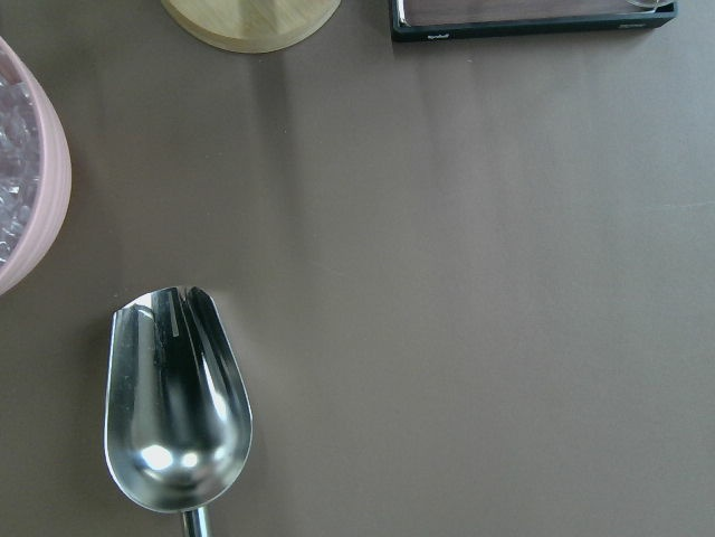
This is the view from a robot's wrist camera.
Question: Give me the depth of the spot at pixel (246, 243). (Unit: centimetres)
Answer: 37.9 centimetres

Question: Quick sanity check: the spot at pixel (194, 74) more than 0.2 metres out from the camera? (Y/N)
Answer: Y

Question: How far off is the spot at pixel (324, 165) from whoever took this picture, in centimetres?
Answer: 38.3 centimetres

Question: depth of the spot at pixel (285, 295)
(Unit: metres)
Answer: 0.380 metres

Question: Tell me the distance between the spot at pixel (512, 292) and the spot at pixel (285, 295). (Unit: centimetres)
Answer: 16.9 centimetres

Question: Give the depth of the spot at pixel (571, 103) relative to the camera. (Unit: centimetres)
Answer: 39.2 centimetres

